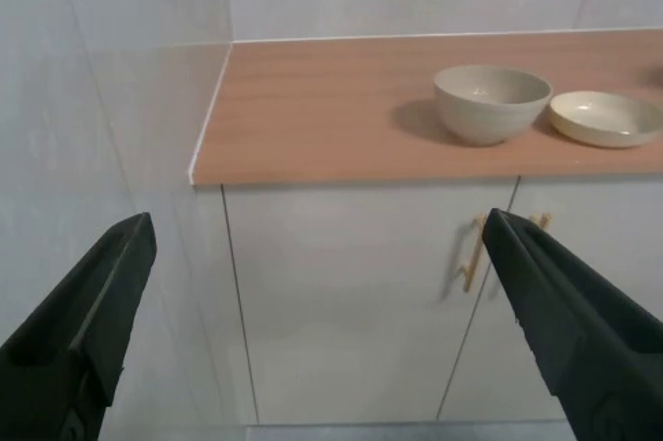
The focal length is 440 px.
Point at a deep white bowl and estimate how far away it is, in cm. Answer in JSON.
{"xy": [486, 85], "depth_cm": 64.4}
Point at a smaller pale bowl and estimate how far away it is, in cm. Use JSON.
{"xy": [636, 118], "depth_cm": 62.9}
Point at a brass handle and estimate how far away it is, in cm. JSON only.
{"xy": [469, 269], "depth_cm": 67.3}
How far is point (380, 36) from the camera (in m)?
0.982
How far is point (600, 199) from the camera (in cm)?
59.3
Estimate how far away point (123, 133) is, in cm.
32.1
